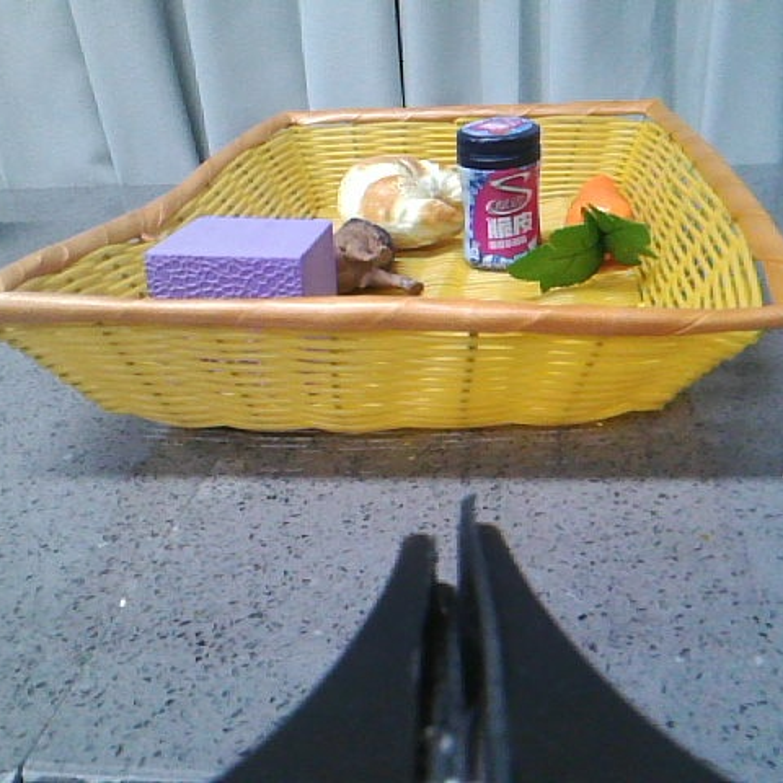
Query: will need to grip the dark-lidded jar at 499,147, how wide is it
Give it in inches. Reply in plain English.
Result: Looks like 1.6in.
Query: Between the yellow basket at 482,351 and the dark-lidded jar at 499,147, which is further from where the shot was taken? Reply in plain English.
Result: Farther: the dark-lidded jar
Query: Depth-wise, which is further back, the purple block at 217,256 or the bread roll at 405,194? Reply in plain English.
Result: It would be the bread roll.
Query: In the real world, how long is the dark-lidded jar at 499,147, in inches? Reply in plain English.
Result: Probably 3.4in.
